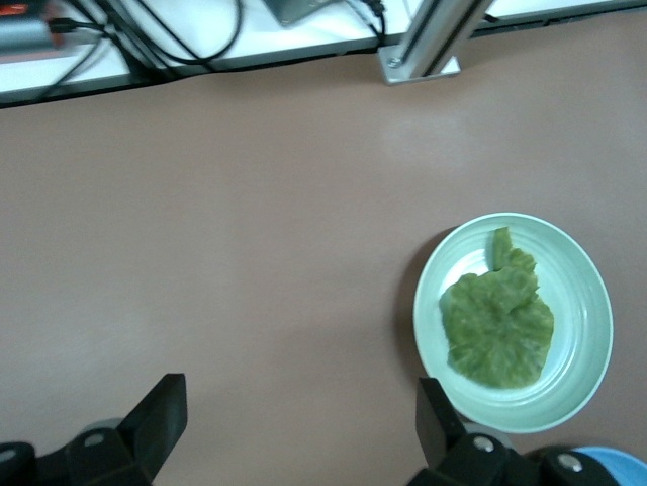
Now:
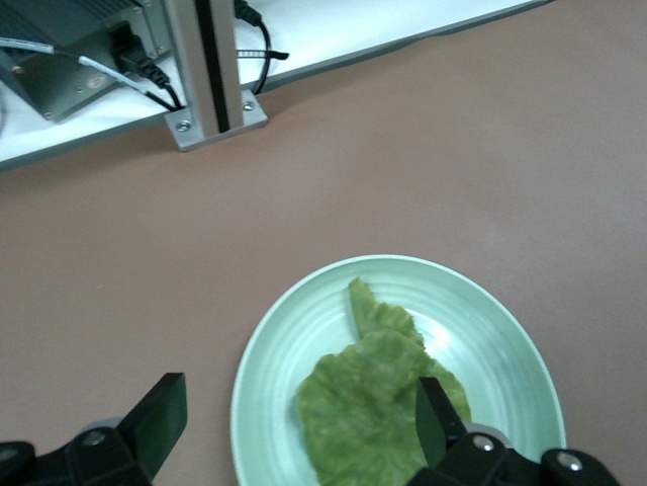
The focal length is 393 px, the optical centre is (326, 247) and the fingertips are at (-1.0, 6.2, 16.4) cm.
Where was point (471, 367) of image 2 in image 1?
[560, 305]
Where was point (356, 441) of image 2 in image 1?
[480, 330]
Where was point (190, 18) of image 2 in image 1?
out of view
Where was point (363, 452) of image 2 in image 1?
[481, 337]
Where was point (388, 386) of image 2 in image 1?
[509, 303]
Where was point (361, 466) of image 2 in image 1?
[477, 345]
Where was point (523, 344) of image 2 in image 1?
[601, 300]
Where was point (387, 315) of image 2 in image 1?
[519, 258]
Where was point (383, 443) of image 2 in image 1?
[494, 336]
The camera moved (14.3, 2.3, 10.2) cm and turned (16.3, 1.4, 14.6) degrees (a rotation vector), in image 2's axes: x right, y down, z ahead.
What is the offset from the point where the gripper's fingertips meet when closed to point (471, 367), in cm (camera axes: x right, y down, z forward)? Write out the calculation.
In image 1: (560, 305)
Lens distortion: small
With the camera's turn undone = (560, 305) rotated by (-16.3, -1.4, -14.6) degrees = (583, 359)
Shift in x = 583 - 471 = 112 px
Pixels from centre = 583 - 326 = 257 px
Depth = (focal length × move right - pixels from centre × move ahead) / shift = (393 × 14.3 - 257 × 10.2) / 112 = (5619.9 - 2621.4) / 112 = 2998.5 / 112 = 26.8 cm
Right of the camera = (x - centre x) × depth / focal length = (471 - 326) × 26.8 / 393 = 9.9 cm
Down from the camera = (y - centre y) × depth / focal length = (367 - 247) × 26.8 / 393 = 8.2 cm
Offset = (right, down, depth) - fingertips = (9.9, 8.2, 26.8) - (-1.0, 6.2, 16.4) = (10.9, 2.0, 10.4) cm
Between the fingers? no
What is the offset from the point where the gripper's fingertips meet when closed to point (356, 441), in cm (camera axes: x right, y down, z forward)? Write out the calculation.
In image 1: (480, 330)
Lens distortion: small
With the camera's turn undone = (480, 330) rotated by (-16.3, -1.4, -14.6) degrees = (515, 409)
Shift in x = 515 - 356 = 159 px
Pixels from centre = 515 - 326 = 189 px
Depth = (focal length × move right - pixels from centre × move ahead) / shift = (393 × 14.3 - 189 × 10.2) / 159 = (5619.9 - 1927.8) / 159 = 3692.1 / 159 = 23.2 cm
Right of the camera = (x - centre x) × depth / focal length = (356 - 326) × 23.2 / 393 = 1.8 cm
Down from the camera = (y - centre y) × depth / focal length = (441 - 247) × 23.2 / 393 = 11.5 cm
Offset = (right, down, depth) - fingertips = (1.8, 11.5, 23.2) - (-1.0, 6.2, 16.4) = (2.8, 5.3, 6.8) cm
Between the fingers? no
